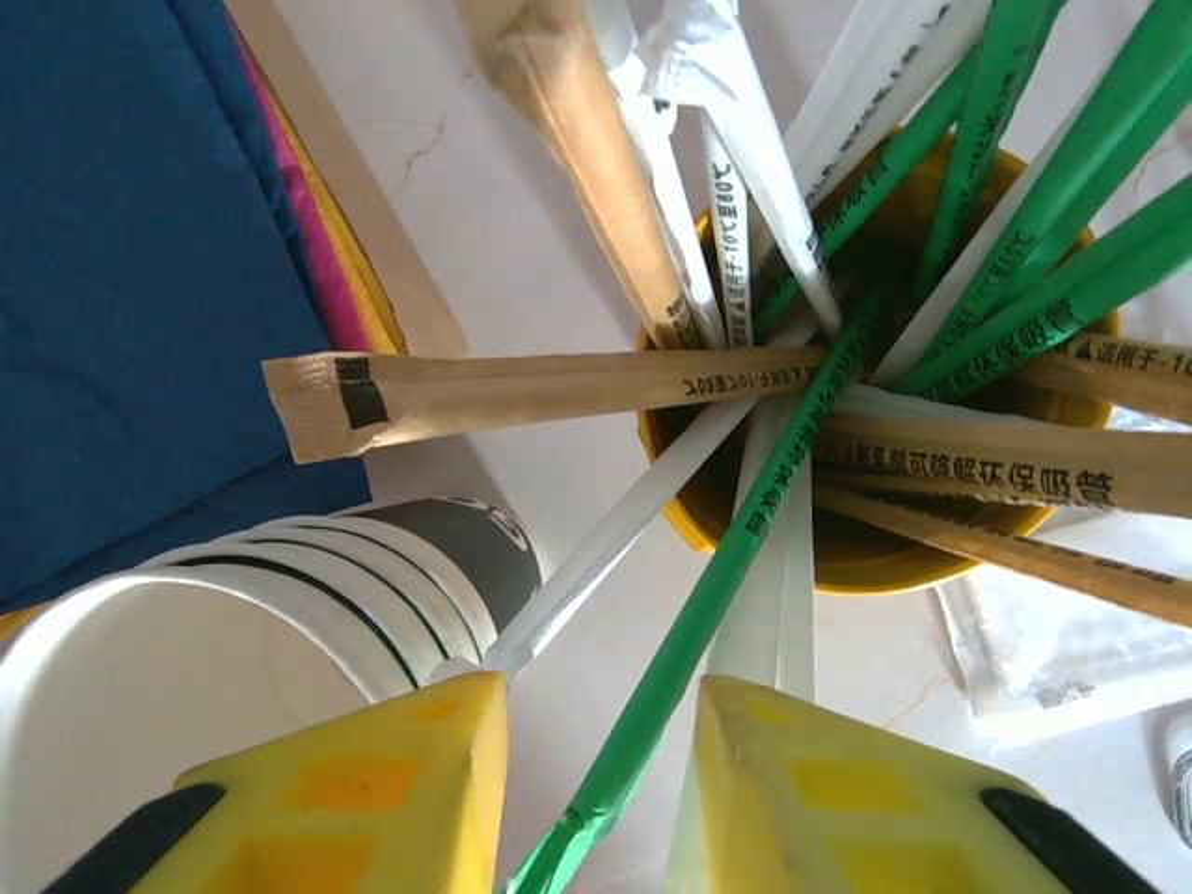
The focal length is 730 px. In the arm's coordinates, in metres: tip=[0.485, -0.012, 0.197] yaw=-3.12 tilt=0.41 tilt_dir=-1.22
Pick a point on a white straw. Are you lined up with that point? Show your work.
White straw: at (773, 615)
Spot straight below the gripper: (603, 708)
Offset right in the picture ~ 0.026 m
Offset up in the picture ~ -0.002 m
Picture right, in the arm's axes = (cos(yaw), sin(yaw)) = (cos(-3.12), sin(-3.12)) = (-1.000, -0.022)
Picture up, in the arm's axes = (-sin(yaw), cos(yaw)) = (0.022, -1.000)
Move = offset right * picture right + offset up * picture up = 0.026 * (-1.000, -0.022) + (-0.002) * (0.022, -1.000) = (-0.026, 0.001) m
Target = tip + move = (0.485, -0.012) + (-0.026, 0.001) = (0.459, -0.011) m
Length of the move = sqrt((-0.026)**2 + 0.001**2) = 0.026 m
Lined up (within 0.02 m)? 0.026 >= 0.02, so no
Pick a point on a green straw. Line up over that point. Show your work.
Green straw: at (710, 596)
Spot straight below the gripper: (603, 708)
Offset right in the picture ~ 0.013 m
Offset up in the picture ~ 0.009 m
Picture right, in the arm's axes = (cos(yaw), sin(yaw)) = (cos(-3.12), sin(-3.12)) = (-1.000, -0.022)
Picture up, in the arm's axes = (-sin(yaw), cos(yaw)) = (0.022, -1.000)
Move = offset right * picture right + offset up * picture up = 0.013 * (-1.000, -0.022) + 0.009 * (0.022, -1.000) = (-0.013, -0.009) m
Target = tip + move = (0.485, -0.012) + (-0.013, -0.009) = (0.472, -0.021) m
Length of the move = sqrt((-0.013)**2 + (-0.009)**2) = 0.016 m
Lined up already (within 0.02 m)? 0.016 < 0.02, so yes
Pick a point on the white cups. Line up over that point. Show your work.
White cups: at (168, 690)
Spot straight below the gripper: (603, 708)
Offset right in the picture ~ -0.113 m
Offset up in the picture ~ -0.032 m (as if seen from straight overhead; perspective puts the point's pixel above the landing spot)
Picture right, in the arm's axes = (cos(yaw), sin(yaw)) = (cos(-3.12), sin(-3.12)) = (-1.000, -0.022)
Picture up, in the arm's axes = (-sin(yaw), cos(yaw)) = (0.022, -1.000)
Move = offset right * picture right + offset up * picture up = -0.113 * (-1.000, -0.022) + (-0.032) * (0.022, -1.000) = (0.112, 0.034) m
Target = tip + move = (0.485, -0.012) + (0.112, 0.034) = (0.597, 0.022) m
Length of the move = sqrt(0.112**2 + 0.034**2) = 0.117 m
Lined up already (within 0.02 m)? 0.117 >= 0.02, so no
